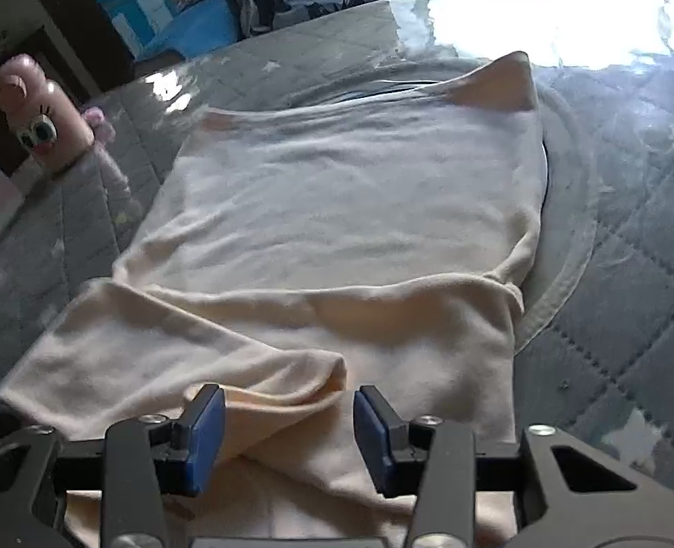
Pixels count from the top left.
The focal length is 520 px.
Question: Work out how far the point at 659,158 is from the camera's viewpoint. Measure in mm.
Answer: 235 mm.

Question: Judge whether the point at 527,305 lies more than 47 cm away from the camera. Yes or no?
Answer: No.

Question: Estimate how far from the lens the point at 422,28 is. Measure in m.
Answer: 0.444 m.

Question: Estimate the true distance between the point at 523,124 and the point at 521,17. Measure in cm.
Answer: 18.1 cm.

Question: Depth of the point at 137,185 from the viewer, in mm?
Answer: 442 mm.

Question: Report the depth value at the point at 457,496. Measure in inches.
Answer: 2.7 in.

